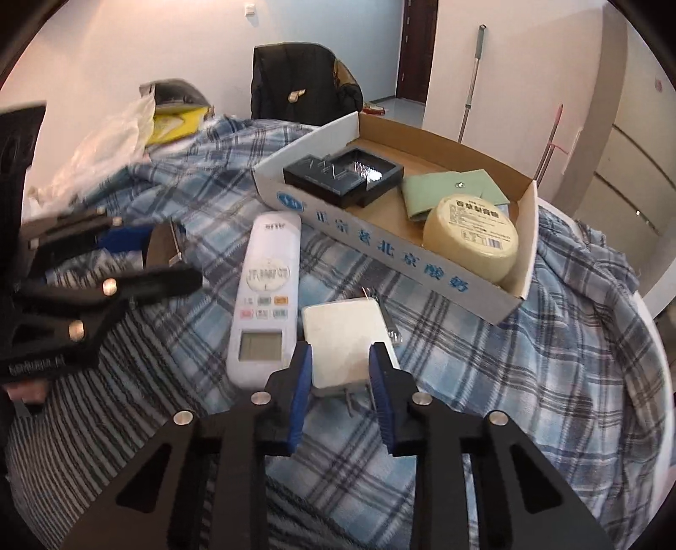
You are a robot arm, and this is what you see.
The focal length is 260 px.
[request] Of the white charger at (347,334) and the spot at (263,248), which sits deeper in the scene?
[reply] It would be the spot at (263,248).
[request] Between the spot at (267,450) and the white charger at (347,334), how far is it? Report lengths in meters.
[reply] Roughly 0.081 metres.
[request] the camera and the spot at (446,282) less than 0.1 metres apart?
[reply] no
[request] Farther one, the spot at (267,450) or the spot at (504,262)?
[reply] The farther one is the spot at (504,262).
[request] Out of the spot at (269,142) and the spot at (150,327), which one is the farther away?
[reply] The spot at (269,142) is further away.
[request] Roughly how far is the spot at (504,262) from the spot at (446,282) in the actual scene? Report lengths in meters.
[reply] 0.043 metres
